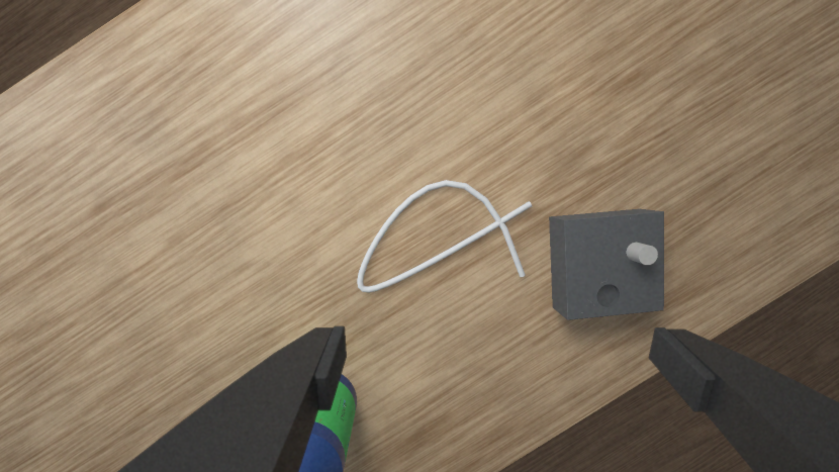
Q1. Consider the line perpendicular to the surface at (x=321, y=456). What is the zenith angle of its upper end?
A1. 57°

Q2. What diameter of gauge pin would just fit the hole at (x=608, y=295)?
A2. 2.0 cm

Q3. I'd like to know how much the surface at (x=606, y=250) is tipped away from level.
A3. 0°

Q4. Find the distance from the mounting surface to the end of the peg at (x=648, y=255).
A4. 1.9 cm

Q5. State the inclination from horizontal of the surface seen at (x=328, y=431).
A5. 90°

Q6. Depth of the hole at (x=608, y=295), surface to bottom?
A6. 0.6 cm

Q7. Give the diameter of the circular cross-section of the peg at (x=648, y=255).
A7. 1.6 cm

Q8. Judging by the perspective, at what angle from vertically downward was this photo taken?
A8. 8°

